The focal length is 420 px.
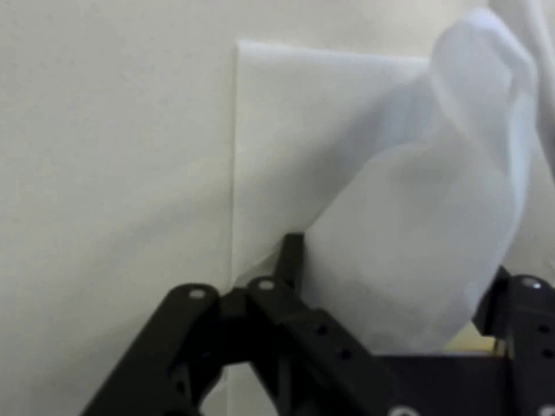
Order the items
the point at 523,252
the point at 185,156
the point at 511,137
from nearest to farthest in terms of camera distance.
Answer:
the point at 511,137 → the point at 185,156 → the point at 523,252

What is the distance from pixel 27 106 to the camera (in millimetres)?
135

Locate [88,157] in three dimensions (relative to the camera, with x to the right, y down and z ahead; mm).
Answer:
(-63, -17, 144)

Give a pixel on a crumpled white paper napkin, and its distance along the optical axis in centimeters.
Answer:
[408,231], 13.4 centimeters

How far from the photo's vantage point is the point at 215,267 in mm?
170

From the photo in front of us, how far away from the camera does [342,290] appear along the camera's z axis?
14.2 centimetres

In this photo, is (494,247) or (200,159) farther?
(200,159)

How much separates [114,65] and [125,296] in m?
0.09

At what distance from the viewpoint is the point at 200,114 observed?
0.14 meters

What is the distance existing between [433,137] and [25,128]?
0.13m

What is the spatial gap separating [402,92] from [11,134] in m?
0.13

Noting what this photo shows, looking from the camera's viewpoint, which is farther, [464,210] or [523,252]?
[523,252]

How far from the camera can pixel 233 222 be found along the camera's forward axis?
16.2 centimetres

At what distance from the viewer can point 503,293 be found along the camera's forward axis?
0.13 m

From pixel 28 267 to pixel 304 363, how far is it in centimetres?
12.1

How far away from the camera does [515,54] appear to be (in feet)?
0.40

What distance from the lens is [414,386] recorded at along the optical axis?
8.4cm

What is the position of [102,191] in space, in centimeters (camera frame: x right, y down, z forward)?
(-6.0, -0.6, 15.0)
